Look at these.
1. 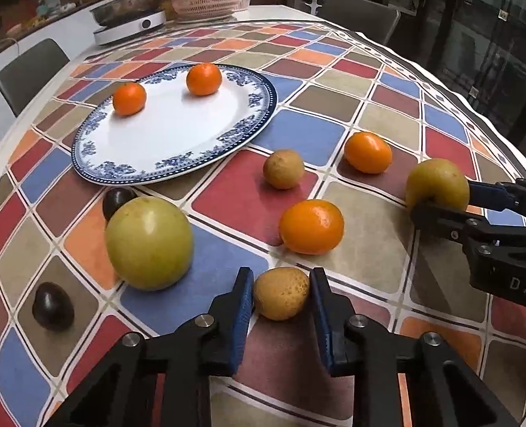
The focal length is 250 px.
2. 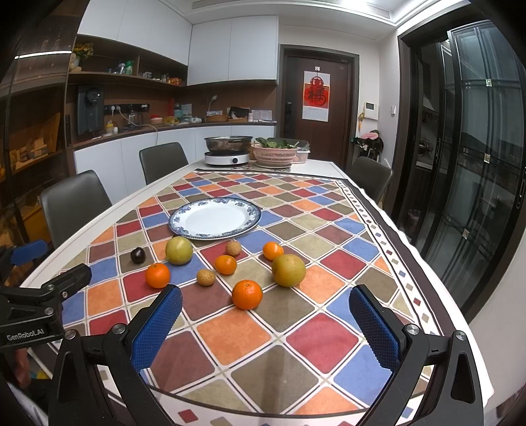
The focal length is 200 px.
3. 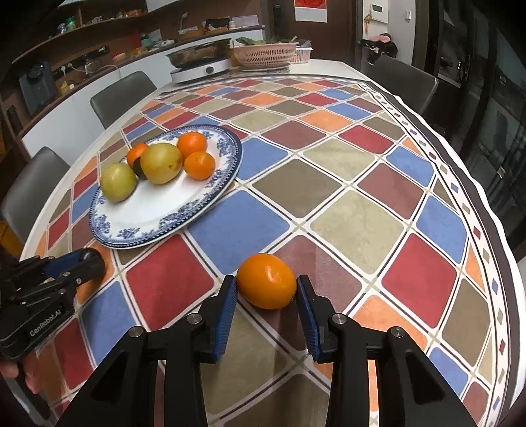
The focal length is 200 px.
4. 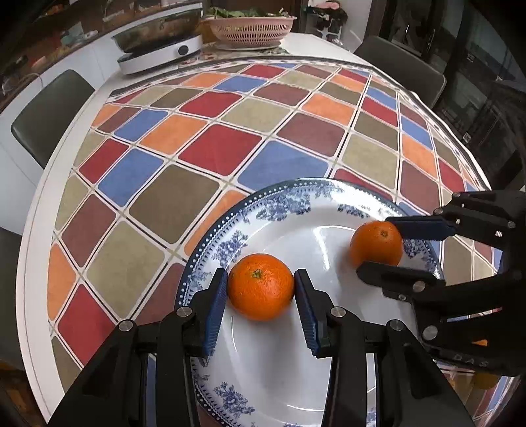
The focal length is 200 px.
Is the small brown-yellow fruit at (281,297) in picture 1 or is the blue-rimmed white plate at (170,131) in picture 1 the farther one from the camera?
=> The blue-rimmed white plate.
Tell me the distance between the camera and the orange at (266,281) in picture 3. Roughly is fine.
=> 108 mm.
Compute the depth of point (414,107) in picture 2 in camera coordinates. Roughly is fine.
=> 1313 mm.
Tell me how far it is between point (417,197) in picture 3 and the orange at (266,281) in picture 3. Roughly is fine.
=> 190 mm.
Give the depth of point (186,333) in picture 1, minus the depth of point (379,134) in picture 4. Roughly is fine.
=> -150 mm.
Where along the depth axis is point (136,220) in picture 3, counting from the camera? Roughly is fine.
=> 183 mm.
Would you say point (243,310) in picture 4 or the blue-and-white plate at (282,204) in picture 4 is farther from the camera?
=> The blue-and-white plate at (282,204) in picture 4.
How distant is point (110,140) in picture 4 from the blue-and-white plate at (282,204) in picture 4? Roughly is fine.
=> 264 mm.
